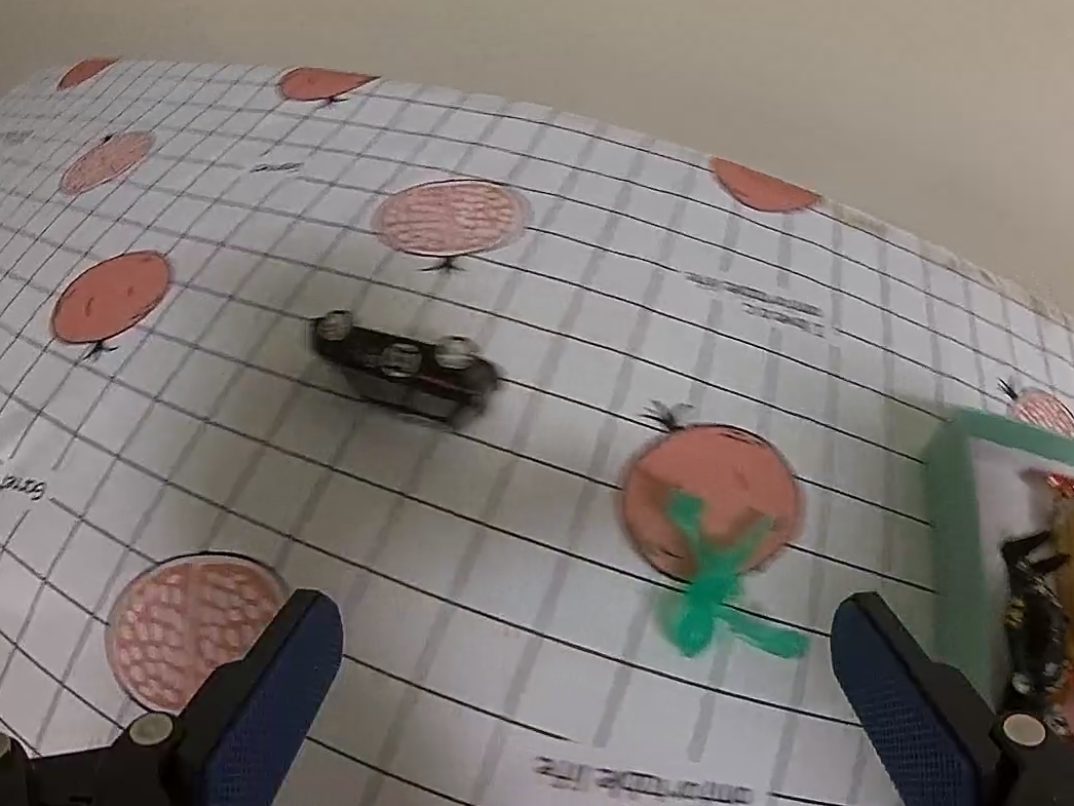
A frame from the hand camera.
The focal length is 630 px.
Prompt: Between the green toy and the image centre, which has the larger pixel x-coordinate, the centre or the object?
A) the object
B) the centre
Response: A

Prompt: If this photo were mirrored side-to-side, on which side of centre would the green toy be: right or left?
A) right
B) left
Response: B

